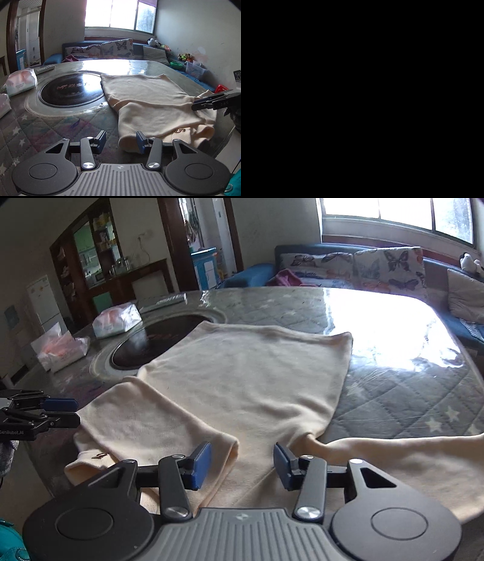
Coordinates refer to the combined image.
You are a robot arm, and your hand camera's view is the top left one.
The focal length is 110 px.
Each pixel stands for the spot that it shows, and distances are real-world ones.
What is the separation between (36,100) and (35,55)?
13.588 ft

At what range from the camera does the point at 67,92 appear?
302 mm

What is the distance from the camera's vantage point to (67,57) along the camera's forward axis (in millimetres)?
1407

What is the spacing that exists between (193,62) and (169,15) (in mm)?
1599

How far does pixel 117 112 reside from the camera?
244 mm

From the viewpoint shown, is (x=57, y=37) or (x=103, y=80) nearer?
(x=103, y=80)

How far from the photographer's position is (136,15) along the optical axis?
2297 mm

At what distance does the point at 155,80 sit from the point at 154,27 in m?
3.306

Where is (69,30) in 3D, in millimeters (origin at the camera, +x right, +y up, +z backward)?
(-906, 1343, -1483)

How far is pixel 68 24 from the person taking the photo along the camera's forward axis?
4.621 feet

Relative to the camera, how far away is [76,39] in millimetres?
1642

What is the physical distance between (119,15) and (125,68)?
2741mm

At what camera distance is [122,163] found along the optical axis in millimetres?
150

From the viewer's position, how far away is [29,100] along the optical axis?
0.803 ft

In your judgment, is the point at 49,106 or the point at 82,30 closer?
the point at 49,106

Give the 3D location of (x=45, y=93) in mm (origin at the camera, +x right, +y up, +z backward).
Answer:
(-237, 41, -289)

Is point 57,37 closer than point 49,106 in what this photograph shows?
No
